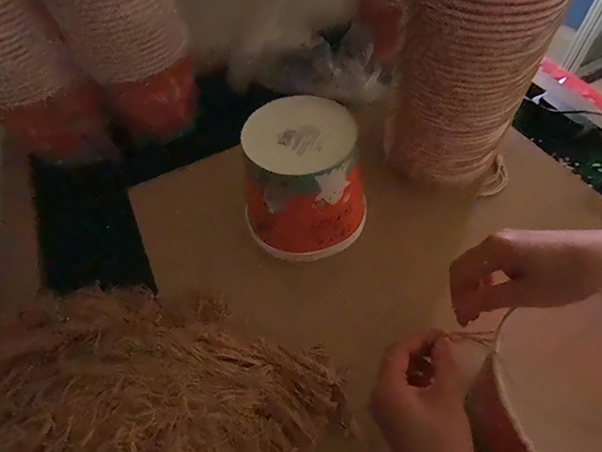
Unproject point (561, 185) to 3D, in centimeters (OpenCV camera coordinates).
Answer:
(38.7, -6.0, 55.7)

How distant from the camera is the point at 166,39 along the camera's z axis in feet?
1.725

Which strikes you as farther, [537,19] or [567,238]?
[537,19]

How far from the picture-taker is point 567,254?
11.10 inches

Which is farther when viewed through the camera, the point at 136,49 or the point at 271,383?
the point at 136,49

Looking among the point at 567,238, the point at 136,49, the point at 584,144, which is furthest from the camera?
the point at 584,144

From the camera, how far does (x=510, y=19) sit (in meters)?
0.370

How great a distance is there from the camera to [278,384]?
0.371m

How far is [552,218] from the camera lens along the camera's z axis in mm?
581

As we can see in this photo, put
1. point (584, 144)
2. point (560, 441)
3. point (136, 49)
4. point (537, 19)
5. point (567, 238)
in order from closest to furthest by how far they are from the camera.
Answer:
point (567, 238)
point (560, 441)
point (537, 19)
point (136, 49)
point (584, 144)

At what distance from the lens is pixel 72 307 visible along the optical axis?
0.415 m

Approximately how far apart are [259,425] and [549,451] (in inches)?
10.16

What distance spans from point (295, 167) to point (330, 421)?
0.255 m

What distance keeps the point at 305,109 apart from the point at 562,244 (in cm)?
28.1

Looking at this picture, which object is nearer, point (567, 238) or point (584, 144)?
point (567, 238)

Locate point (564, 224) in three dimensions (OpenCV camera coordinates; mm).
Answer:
(402, -2, 573)

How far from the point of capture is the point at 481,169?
1.743 ft

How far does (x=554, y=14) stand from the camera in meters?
0.373

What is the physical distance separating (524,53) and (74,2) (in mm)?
536

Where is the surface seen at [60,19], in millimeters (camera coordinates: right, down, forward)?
(-307, -264, 479)

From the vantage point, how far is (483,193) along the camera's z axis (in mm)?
547

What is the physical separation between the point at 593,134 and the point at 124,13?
2.276 ft

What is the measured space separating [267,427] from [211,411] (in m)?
0.056
